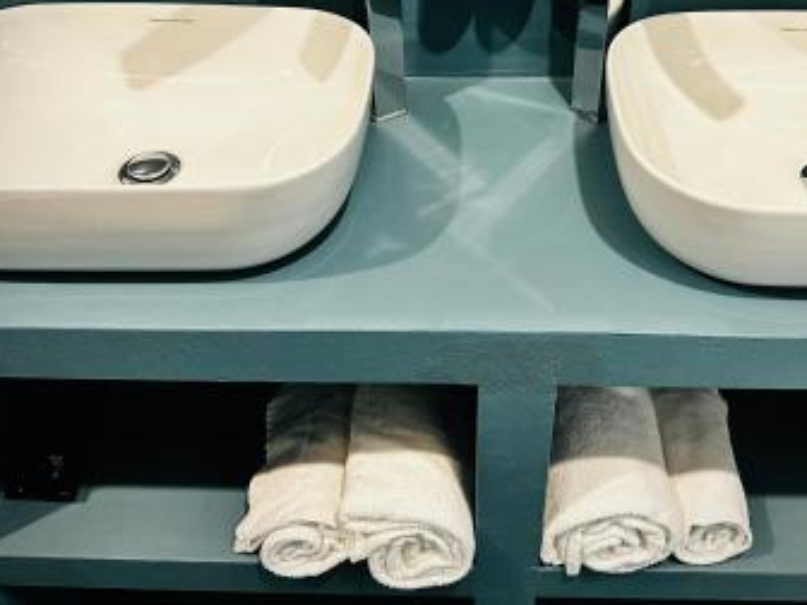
> How far does the stack of rolled towels @ [361, 486] lie from the point of view of this shot?
around 1086mm
> Quick check: the rolled white towel @ [407, 490] wider than 200mm?
no
> Check whether the width of the stack of rolled towels @ [361, 486] is under 500mm.
yes
